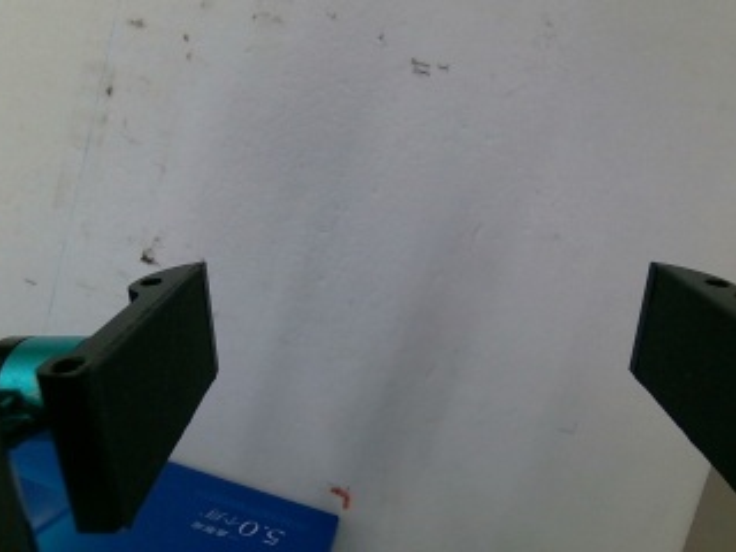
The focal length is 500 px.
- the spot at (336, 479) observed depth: 22.0 centimetres
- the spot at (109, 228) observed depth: 22.5 centimetres
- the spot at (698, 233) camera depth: 20.0 centimetres
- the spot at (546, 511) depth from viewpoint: 21.1 centimetres
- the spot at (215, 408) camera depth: 22.4 centimetres
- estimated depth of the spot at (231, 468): 22.4 centimetres
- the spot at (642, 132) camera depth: 20.0 centimetres
